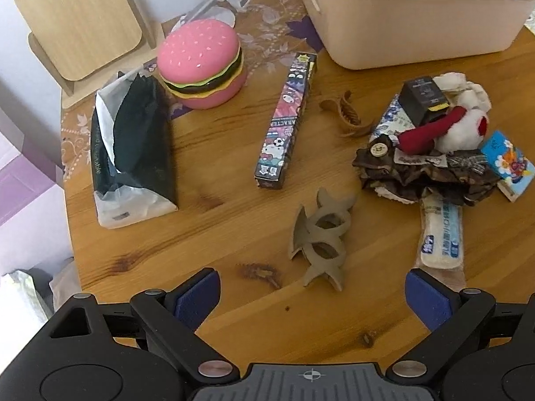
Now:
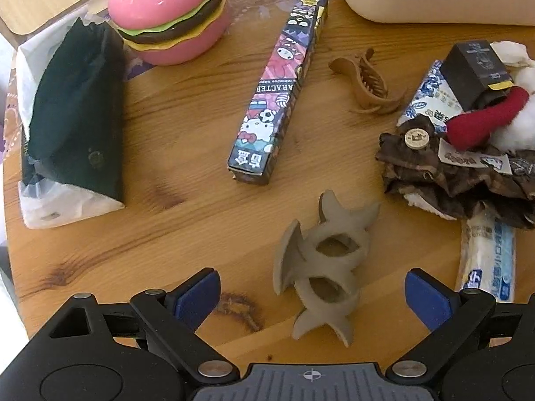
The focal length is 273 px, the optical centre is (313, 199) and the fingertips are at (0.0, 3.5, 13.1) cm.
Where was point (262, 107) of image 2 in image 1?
[275, 136]
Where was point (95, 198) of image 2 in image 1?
[159, 202]
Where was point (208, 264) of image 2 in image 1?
[242, 242]
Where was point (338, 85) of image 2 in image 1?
[327, 118]
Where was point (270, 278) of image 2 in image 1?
[285, 252]
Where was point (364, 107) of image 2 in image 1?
[345, 132]
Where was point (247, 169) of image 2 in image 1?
[268, 177]
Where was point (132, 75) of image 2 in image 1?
[174, 116]
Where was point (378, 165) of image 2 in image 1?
[355, 170]
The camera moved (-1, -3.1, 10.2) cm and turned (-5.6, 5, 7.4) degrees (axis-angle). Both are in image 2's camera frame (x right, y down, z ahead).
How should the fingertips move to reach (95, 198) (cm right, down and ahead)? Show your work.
Match in image 1: (159, 202)
Lens distortion: too large to triangulate
Depth ≈ 14.1 cm
Right of the camera ≈ -14.7 cm
Down from the camera ≈ -0.1 cm
From the fingertips = (right, down, depth) − fingertips = (-14.7, -0.1, 14.1) − (0.0, 3.5, 13.1) = (-14.7, -3.6, 1.0) cm
Between the fingers? no
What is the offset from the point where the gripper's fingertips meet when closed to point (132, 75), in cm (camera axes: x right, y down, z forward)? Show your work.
Match in image 1: (174, 116)
Lens distortion: too large to triangulate
Depth ≈ 17.4 cm
Right of the camera ≈ -15.3 cm
Down from the camera ≈ -10.5 cm
From the fingertips = (right, down, depth) − fingertips = (-15.3, -10.5, 17.4) − (0.0, 3.5, 13.1) = (-15.3, -14.0, 4.3) cm
Between the fingers? no
